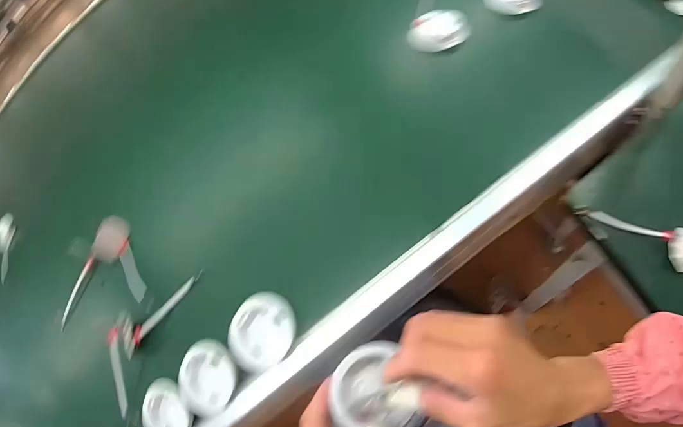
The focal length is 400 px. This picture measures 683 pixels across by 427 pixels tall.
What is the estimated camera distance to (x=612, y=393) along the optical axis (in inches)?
8.34

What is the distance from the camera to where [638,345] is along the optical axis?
0.235 m

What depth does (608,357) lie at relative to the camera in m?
0.239

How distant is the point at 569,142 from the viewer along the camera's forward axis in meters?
0.401

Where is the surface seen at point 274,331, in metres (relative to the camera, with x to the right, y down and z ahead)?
(-0.072, 0.120, 0.395)

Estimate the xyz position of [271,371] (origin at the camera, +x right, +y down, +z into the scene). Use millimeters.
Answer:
(-78, 162, 389)

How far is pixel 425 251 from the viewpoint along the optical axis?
0.393 meters

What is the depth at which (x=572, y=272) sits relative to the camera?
1.878 ft

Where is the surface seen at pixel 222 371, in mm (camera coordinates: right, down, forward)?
(-137, 167, 398)

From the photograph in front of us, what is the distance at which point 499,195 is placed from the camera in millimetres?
394

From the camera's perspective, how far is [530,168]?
0.397m

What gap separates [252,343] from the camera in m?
0.413
